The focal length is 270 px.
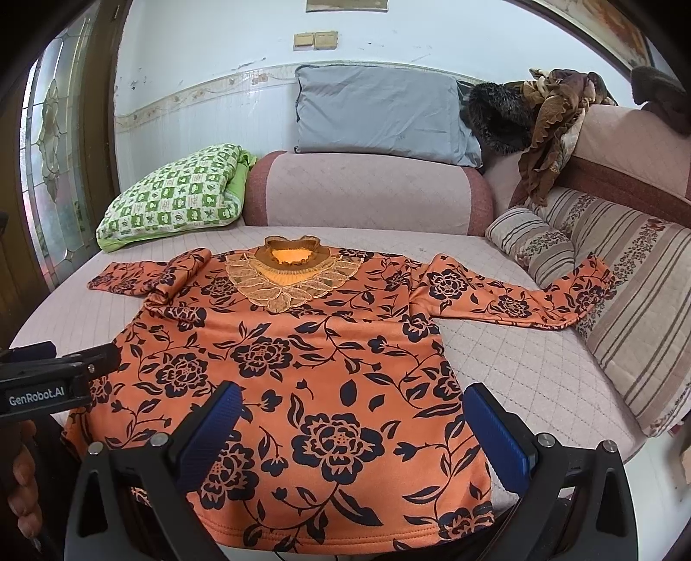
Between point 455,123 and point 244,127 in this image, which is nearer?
point 455,123

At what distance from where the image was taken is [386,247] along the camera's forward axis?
2.006 feet

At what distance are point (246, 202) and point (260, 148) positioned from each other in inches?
13.17

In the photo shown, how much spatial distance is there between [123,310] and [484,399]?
1.798ft

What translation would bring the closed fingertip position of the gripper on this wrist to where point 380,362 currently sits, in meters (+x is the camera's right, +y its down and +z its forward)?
(0.035, 0.032, 0.176)

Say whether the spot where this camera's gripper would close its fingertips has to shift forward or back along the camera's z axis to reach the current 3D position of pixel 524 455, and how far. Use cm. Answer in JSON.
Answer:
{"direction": "back", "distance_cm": 7.2}

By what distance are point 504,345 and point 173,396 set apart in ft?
1.43

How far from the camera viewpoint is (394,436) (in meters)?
0.22

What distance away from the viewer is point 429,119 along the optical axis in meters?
0.71

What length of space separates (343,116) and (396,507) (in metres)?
0.97

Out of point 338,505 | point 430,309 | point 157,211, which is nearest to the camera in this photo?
point 338,505

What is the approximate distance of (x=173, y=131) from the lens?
2.712ft

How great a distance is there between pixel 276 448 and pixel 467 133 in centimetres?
105.9

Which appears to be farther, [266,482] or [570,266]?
[570,266]

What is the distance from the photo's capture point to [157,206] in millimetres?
580

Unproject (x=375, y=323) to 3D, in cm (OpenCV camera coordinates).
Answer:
(3.3, 2.5, 33.6)

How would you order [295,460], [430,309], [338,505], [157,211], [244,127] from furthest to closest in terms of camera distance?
[244,127], [157,211], [430,309], [295,460], [338,505]

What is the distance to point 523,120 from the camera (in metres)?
0.60

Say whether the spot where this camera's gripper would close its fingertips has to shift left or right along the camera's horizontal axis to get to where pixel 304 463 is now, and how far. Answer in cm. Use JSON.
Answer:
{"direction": "left", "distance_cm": 4.0}

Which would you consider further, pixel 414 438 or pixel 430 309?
pixel 430 309

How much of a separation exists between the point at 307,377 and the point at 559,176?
827 mm

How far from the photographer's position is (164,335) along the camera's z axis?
318mm

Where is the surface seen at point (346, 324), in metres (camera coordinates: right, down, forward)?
(-0.004, 0.026, 0.332)

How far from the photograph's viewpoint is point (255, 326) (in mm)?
330

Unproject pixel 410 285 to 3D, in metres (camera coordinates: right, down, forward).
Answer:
(0.102, -0.030, 0.430)

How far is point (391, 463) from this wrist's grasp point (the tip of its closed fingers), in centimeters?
13.4

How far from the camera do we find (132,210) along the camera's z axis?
552mm
